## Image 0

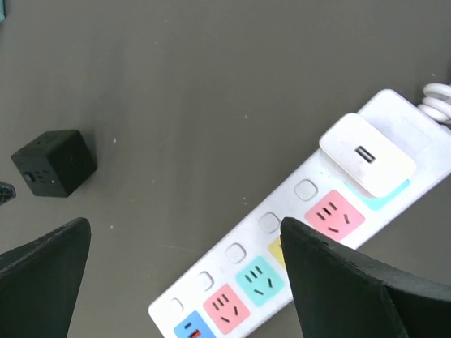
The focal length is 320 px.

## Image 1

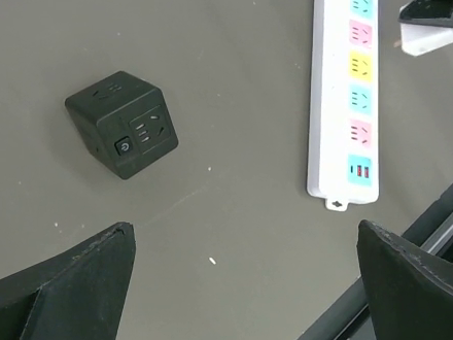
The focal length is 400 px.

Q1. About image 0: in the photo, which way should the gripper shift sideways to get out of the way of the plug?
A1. left

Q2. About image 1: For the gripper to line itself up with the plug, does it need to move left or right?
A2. left

